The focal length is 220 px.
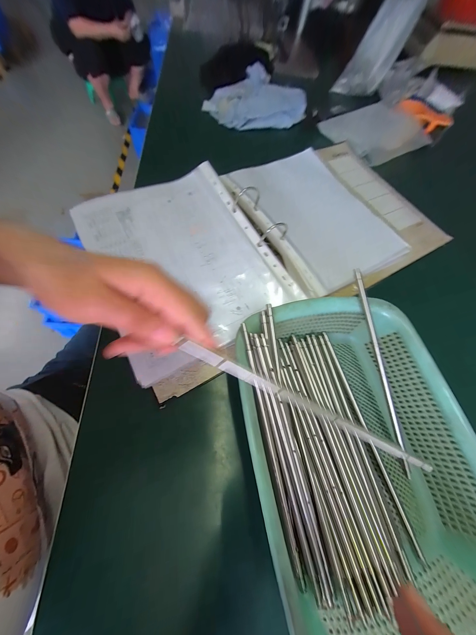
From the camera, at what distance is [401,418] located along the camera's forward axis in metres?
0.273

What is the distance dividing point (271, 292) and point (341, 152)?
0.454 meters

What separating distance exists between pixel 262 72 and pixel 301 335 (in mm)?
727

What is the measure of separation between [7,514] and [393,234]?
61.4cm

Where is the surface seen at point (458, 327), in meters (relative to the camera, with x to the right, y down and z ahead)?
(0.474, 0.021, 0.464)

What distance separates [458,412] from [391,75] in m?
0.894

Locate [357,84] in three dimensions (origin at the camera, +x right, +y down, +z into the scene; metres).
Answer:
(0.342, -0.669, 0.621)

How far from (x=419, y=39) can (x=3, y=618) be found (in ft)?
4.954

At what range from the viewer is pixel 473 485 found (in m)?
0.212

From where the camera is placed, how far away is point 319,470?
225 mm

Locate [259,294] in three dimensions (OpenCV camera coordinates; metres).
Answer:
(0.030, -0.032, 0.305)

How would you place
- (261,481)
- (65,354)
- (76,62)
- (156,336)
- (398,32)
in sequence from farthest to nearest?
1. (76,62)
2. (398,32)
3. (65,354)
4. (261,481)
5. (156,336)

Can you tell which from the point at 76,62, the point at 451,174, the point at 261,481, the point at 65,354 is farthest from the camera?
the point at 76,62

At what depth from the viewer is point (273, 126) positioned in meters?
0.522

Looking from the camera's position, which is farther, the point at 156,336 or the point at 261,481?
the point at 261,481

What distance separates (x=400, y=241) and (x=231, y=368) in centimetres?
42.7

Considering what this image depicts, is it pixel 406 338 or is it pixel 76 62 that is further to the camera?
pixel 76 62

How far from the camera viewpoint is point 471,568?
0.656 ft

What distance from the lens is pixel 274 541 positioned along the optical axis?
0.547ft

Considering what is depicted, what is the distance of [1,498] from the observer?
17.7 centimetres

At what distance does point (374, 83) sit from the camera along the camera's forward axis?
0.611 meters

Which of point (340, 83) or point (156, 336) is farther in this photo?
point (340, 83)

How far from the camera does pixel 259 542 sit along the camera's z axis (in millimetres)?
230
